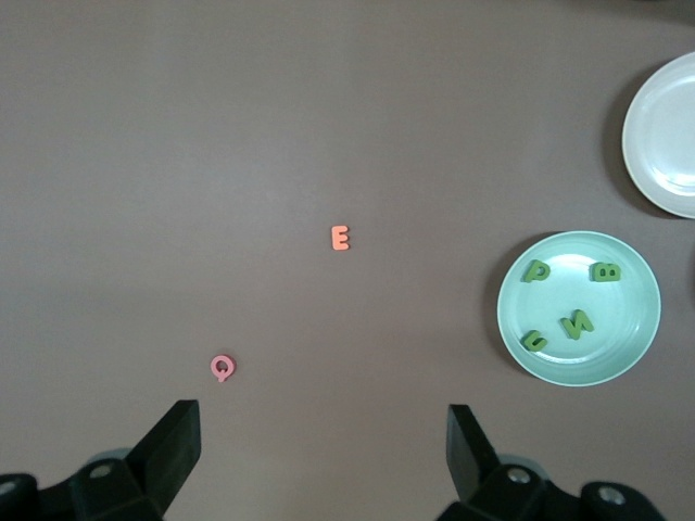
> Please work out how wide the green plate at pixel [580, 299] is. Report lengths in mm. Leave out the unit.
197
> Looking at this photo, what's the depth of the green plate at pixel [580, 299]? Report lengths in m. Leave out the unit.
0.543
